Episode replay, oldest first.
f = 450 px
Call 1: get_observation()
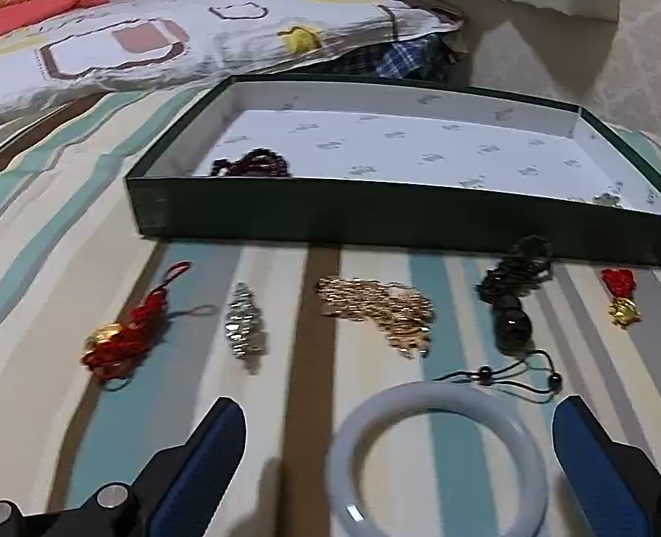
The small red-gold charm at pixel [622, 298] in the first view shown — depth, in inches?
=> Estimated at 7.5 in.
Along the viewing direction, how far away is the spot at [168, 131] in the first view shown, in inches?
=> Around 10.4 in.
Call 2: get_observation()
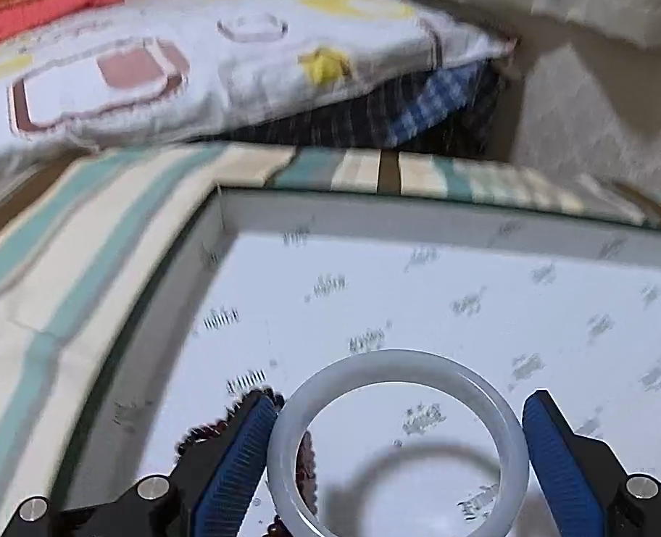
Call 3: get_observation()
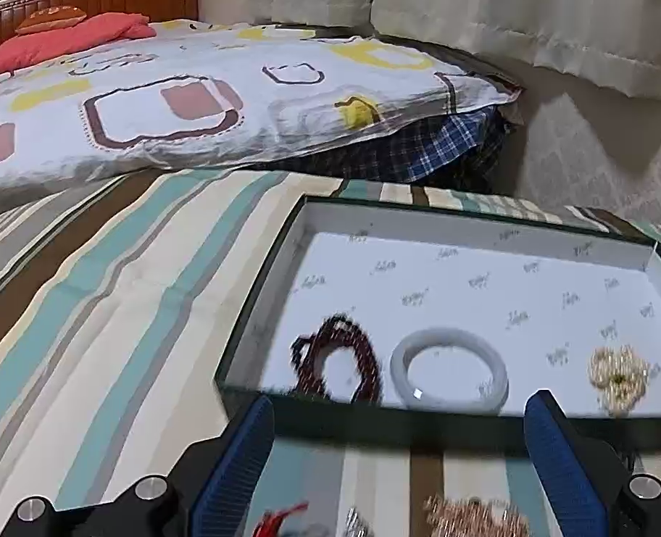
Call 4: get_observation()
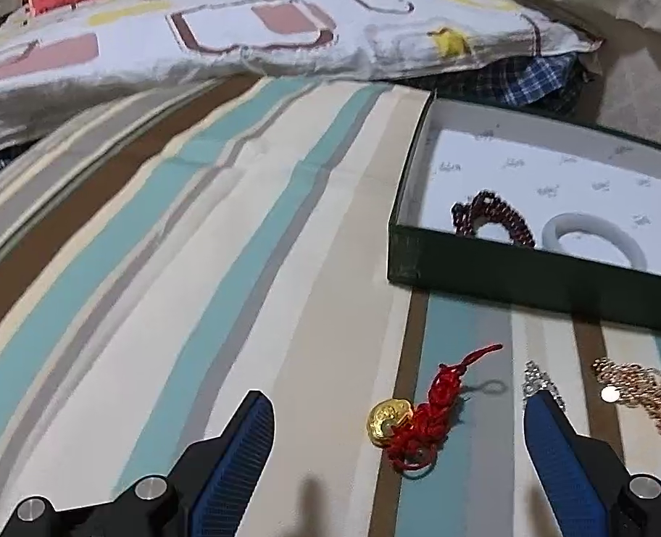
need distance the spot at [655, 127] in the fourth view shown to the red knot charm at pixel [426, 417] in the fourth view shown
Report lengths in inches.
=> roughly 41.1 in
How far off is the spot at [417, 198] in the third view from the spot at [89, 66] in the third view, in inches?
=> Roughly 41.8 in.
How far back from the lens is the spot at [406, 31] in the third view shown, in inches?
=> The spot at [406, 31] in the third view shown sits about 42.8 in away.
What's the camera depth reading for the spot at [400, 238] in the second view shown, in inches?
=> Looks like 10.4 in.
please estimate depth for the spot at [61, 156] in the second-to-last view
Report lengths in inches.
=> The spot at [61, 156] in the second-to-last view sits about 20.3 in away.
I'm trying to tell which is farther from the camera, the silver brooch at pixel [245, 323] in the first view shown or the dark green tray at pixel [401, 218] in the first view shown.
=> The dark green tray.
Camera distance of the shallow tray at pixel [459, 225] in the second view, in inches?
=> Depth: 10.0 in.
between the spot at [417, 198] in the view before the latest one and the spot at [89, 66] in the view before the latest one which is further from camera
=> The spot at [89, 66] in the view before the latest one is deeper.
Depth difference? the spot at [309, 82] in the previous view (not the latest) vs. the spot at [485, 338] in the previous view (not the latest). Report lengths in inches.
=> That's about 20.6 in.
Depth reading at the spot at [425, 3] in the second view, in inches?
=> Depth: 35.4 in.
